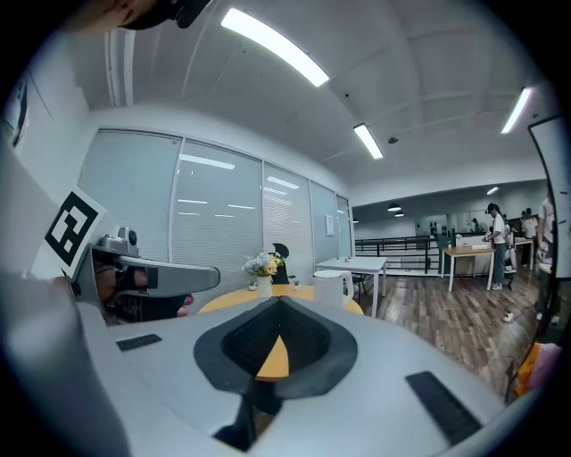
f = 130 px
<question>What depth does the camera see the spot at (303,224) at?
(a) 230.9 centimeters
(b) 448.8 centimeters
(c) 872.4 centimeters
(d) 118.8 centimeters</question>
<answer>(a) 230.9 centimeters</answer>
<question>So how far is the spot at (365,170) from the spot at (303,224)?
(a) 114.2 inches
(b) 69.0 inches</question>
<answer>(a) 114.2 inches</answer>
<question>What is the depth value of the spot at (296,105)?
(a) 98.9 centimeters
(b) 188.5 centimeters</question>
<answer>(b) 188.5 centimeters</answer>
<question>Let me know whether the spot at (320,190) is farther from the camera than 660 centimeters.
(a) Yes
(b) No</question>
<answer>(b) No</answer>
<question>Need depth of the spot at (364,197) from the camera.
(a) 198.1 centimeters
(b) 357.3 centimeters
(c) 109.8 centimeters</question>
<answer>(b) 357.3 centimeters</answer>
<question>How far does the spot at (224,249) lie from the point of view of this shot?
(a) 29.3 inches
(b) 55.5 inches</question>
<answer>(b) 55.5 inches</answer>
